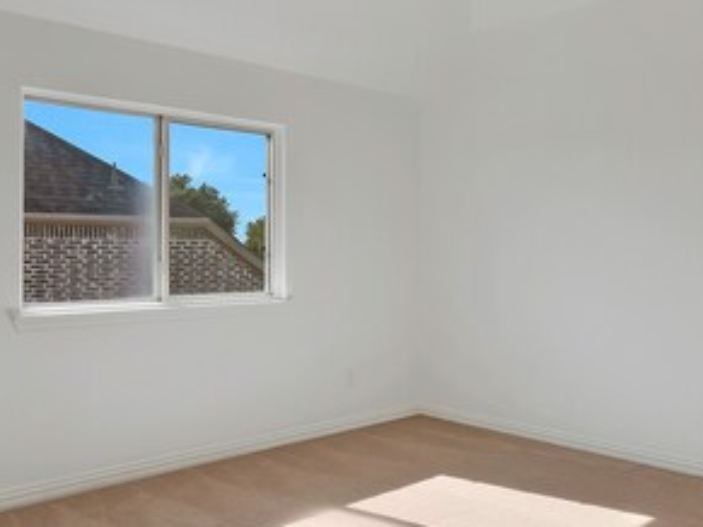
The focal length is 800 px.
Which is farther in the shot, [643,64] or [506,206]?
[506,206]

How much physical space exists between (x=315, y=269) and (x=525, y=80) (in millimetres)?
1709

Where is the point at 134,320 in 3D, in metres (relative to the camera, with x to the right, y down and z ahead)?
(-1.08, 0.28, 4.10)

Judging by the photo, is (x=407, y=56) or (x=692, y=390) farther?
(x=407, y=56)

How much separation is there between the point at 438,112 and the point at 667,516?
294cm

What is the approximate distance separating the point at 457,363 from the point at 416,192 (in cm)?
119

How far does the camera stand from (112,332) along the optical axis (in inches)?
159

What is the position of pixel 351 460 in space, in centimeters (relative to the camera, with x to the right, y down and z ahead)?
(1, 106, 435)

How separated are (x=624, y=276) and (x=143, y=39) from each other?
279 centimetres

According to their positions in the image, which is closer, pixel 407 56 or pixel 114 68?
pixel 114 68

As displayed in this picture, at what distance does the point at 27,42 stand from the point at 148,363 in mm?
1638

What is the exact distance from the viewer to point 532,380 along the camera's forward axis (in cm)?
476

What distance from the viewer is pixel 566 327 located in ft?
14.9

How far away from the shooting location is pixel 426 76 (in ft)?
17.0

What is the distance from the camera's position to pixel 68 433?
3.88m

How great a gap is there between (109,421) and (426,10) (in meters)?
2.80

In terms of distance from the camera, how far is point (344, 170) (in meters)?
5.03

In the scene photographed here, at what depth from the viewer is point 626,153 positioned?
4.21 meters

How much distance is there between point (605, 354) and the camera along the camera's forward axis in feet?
14.3

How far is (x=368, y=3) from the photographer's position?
428 cm

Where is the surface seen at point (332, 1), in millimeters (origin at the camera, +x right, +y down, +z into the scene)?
(-93, -1365, 4125)
